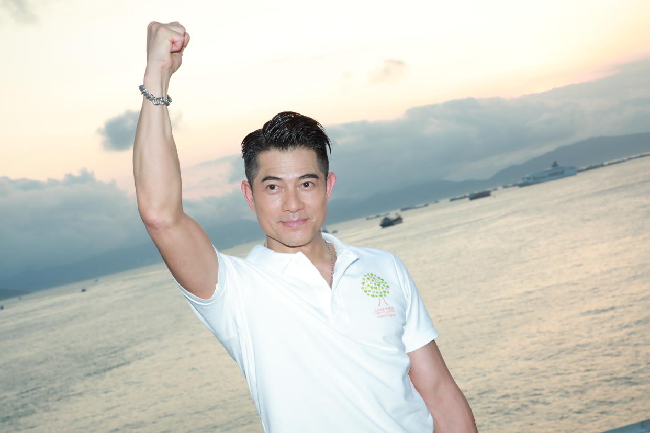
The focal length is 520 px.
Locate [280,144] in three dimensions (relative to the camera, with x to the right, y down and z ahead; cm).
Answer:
(-18, -29, 205)

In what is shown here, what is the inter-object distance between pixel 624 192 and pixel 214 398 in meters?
62.0

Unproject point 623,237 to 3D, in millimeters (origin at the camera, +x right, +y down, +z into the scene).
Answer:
(18851, 1338, 32562)

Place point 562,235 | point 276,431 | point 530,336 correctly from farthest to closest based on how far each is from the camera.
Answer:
point 562,235 > point 530,336 > point 276,431

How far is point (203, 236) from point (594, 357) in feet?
51.5

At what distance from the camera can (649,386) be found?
12.2 metres

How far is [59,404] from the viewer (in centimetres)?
2233

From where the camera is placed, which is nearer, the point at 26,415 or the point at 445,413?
the point at 445,413

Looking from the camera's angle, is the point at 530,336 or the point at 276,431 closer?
the point at 276,431

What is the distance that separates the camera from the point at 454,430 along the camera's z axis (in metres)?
2.13

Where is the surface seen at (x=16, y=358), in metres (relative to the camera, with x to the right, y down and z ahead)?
(-22.02, 10.14, 36.81)

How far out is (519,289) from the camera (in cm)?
2608

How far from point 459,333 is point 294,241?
19494mm

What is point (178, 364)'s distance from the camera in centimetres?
2411

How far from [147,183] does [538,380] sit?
14.8 m

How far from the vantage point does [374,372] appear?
1835 millimetres

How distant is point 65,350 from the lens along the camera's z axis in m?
35.5

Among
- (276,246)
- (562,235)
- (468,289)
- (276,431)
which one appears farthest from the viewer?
(562,235)

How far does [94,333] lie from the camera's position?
1599 inches

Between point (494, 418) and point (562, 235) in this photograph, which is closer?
point (494, 418)

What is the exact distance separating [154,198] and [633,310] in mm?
19615

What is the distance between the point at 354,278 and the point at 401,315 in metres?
0.24

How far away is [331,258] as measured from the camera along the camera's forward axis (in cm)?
221
